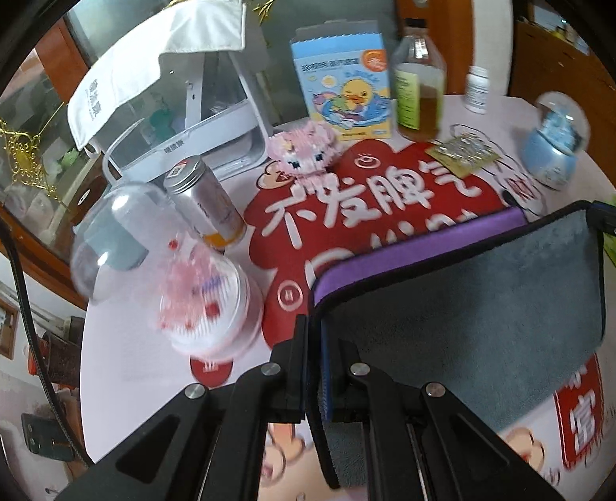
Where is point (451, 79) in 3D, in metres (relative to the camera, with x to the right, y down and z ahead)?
(0.333, -0.406, 0.391)

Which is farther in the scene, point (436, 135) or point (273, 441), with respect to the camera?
point (436, 135)

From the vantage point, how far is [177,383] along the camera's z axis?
0.682 ft

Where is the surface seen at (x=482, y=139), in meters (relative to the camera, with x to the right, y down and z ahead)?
(0.301, -0.196, 0.309)

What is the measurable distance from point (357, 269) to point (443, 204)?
13.8 centimetres

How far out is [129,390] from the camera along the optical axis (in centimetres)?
21.0

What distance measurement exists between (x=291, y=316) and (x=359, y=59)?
0.324 meters

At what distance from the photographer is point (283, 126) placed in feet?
1.406

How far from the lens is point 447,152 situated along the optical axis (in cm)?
29.7

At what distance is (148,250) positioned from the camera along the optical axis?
0.140 m

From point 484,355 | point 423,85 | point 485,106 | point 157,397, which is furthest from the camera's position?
point 485,106

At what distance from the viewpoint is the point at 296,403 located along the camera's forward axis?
6.4 centimetres

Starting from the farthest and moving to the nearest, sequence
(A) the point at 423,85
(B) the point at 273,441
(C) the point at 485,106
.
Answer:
(C) the point at 485,106, (A) the point at 423,85, (B) the point at 273,441

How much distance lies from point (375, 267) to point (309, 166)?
13.9cm

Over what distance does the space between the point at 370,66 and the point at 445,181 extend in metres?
0.184

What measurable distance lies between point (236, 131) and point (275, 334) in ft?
0.866

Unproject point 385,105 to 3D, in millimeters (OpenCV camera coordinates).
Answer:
(112, -212, 297)

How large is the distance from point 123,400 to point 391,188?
0.448 metres

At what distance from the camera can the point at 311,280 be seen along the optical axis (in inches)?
9.52

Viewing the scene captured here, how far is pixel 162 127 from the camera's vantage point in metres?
0.270

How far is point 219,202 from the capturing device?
0.818 ft
